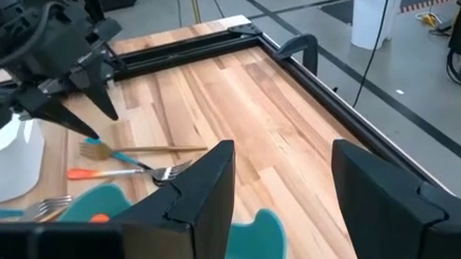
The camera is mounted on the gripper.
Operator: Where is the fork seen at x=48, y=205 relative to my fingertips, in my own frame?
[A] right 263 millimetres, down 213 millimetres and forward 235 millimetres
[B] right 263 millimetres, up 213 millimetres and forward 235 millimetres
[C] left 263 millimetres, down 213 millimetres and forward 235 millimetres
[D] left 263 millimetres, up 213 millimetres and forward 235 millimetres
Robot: [C] left 263 millimetres, down 213 millimetres and forward 235 millimetres
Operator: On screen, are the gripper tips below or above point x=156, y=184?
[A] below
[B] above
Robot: [B] above
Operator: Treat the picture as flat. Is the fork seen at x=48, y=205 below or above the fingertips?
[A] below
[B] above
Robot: [A] below
